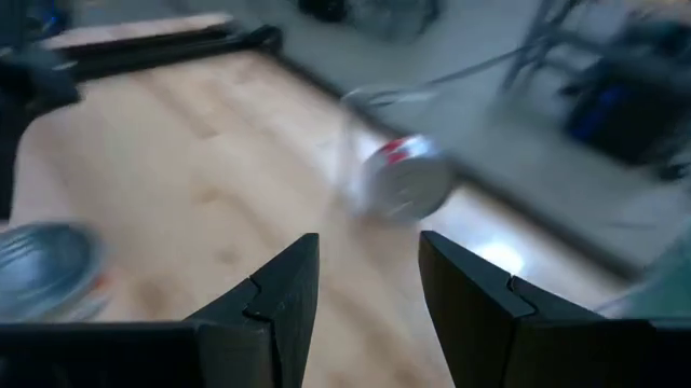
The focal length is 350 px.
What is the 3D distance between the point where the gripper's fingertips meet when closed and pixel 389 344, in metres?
0.194

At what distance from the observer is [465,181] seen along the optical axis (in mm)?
434

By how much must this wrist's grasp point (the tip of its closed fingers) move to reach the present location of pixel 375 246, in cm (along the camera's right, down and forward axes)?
(1.9, 3.4, 23.5)

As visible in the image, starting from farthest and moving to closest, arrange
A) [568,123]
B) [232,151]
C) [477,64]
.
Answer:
[477,64] > [568,123] > [232,151]

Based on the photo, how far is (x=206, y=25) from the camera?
64.5 cm

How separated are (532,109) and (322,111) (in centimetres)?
270.4

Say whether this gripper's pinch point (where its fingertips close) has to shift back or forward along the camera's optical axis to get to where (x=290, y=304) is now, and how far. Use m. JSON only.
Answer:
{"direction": "back", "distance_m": 0.040}

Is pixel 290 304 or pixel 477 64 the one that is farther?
pixel 477 64

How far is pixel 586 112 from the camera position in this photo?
2301 millimetres

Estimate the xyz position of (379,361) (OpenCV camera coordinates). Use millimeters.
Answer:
(26, 127, 263)

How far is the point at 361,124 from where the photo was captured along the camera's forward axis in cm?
50.2

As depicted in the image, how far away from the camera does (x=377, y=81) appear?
269.1 cm

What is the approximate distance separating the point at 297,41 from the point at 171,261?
3078 millimetres

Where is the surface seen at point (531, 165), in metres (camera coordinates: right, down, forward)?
(1.142, -0.165, 2.135)

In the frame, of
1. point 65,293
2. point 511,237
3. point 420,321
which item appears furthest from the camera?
point 511,237

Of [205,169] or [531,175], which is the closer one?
[205,169]

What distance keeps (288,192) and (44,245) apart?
20.6 centimetres

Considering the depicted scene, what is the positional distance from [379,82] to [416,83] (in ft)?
0.976

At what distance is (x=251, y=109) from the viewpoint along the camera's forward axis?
489 mm

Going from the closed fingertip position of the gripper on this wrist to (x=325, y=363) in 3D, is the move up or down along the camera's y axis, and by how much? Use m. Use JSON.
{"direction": "down", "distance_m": 0.106}

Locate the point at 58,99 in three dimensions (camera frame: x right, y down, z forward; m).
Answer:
(-0.195, -0.063, 0.238)

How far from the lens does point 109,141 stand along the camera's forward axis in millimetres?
394

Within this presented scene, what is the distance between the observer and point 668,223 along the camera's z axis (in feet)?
6.235

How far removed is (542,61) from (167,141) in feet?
9.892

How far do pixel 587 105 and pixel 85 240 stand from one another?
276.5 centimetres

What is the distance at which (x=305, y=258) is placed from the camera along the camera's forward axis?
85 mm

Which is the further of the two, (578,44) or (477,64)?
(477,64)
